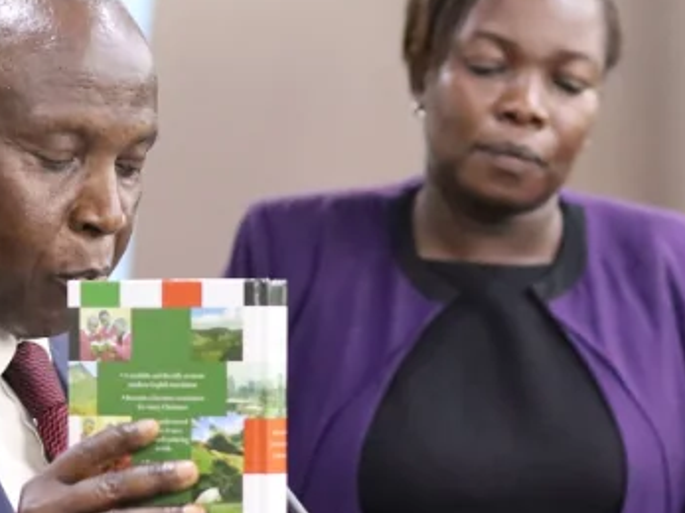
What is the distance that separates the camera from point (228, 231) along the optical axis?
7758 mm

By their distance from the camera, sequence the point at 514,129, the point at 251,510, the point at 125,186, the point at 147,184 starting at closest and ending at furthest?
1. the point at 251,510
2. the point at 125,186
3. the point at 514,129
4. the point at 147,184

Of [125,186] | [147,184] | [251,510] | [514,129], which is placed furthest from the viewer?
[147,184]

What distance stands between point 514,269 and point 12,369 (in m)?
1.70

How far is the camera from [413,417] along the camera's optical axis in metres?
3.94

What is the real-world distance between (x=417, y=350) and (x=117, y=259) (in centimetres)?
169

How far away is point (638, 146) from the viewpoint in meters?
8.51

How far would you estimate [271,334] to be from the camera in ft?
6.54

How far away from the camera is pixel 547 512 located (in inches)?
152

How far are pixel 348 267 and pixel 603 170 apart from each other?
4.39 meters

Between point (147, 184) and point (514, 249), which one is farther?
point (147, 184)

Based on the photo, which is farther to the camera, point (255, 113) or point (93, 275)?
point (255, 113)

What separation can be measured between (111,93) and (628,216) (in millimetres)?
2064

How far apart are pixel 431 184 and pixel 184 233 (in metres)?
3.54

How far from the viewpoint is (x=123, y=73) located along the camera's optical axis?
227 centimetres

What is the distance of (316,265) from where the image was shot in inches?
164

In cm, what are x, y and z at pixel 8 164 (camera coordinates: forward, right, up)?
(225, -23, 6)

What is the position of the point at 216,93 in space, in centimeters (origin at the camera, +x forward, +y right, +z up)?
(765, -30, 38)

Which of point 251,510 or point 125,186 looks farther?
point 125,186

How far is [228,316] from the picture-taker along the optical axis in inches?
79.2

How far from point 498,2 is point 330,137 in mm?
3743

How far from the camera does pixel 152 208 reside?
25.0 ft

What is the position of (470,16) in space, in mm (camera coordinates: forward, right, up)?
(4123, 162, 304)
